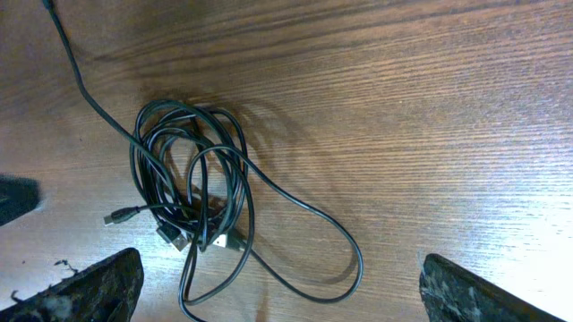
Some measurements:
The spot at <250, 40> has a depth from the camera of 205 mm.
Along the camera's viewing axis, the spot at <474, 199> is 172 mm out.
From where the picture was taken, the spot at <197, 57> is about 223 mm away.
For the spot at <412, 42> versus the spot at <194, 199>, the deeper object is the spot at <194, 199>.
In the depth comparison of the spot at <488, 287> and the spot at <470, 239>, the closer one is the spot at <488, 287>.
Taking depth into account, the spot at <250, 40> and the spot at <194, 199> are 137 mm apart.
As the crow flies, the spot at <488, 287> to the spot at <470, 239> is 128 mm.
